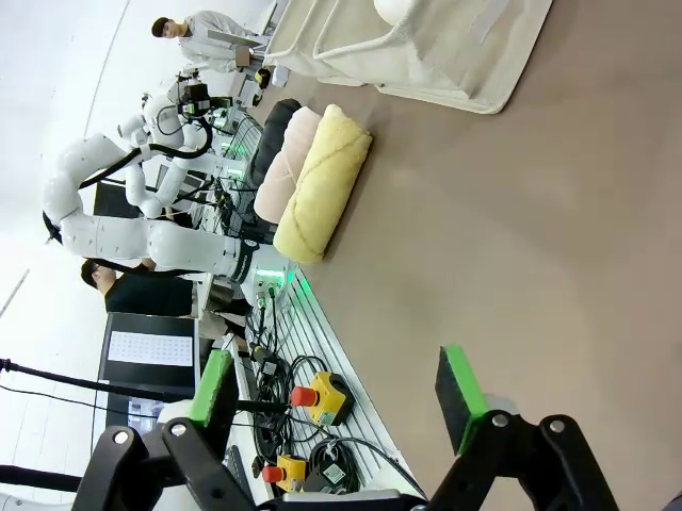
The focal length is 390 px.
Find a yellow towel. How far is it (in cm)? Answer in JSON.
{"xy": [337, 154], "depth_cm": 50.4}
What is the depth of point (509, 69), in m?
0.308
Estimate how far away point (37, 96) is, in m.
3.363
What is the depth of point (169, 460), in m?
0.087
